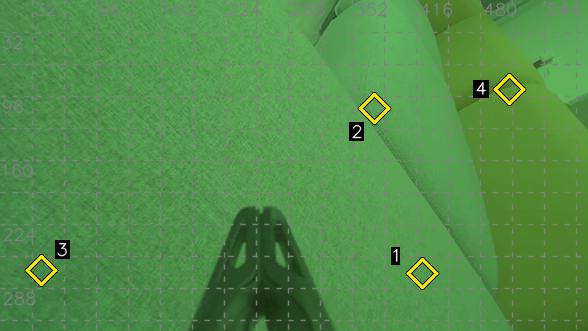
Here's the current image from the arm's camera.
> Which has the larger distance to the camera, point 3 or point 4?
It's point 4.
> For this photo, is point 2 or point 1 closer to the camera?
Looks like point 1.
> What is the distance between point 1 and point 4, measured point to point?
Best guess: 150.1 cm.
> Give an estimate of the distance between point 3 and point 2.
Best guess: 60.9 cm.
